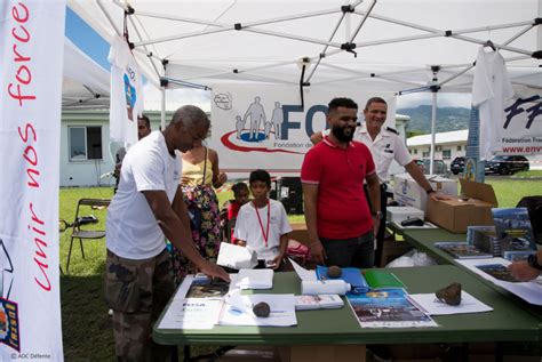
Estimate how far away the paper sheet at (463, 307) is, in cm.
151.6
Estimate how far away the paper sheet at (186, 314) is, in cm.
147.3
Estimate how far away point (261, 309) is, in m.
1.43
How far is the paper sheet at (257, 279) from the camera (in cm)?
182.2
